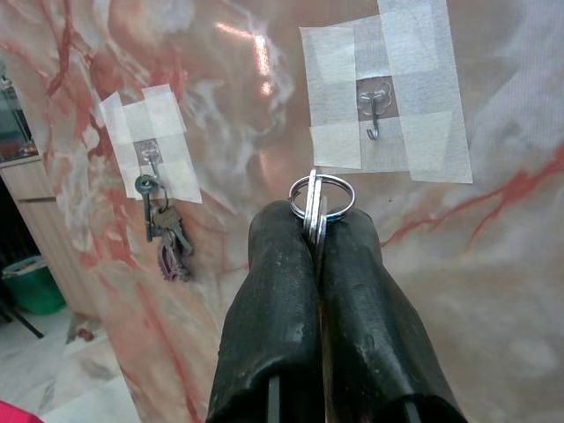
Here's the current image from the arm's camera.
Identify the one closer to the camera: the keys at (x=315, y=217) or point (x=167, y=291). The nearer one is the keys at (x=315, y=217).
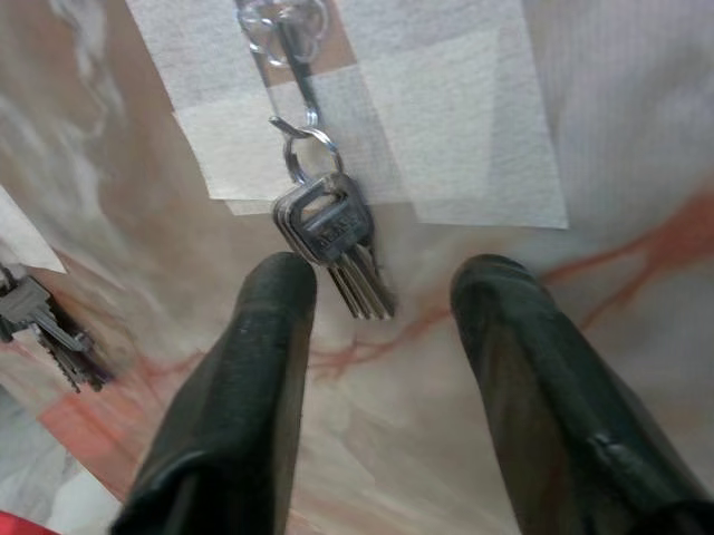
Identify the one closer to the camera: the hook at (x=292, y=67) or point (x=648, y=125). The nearer one is point (x=648, y=125).
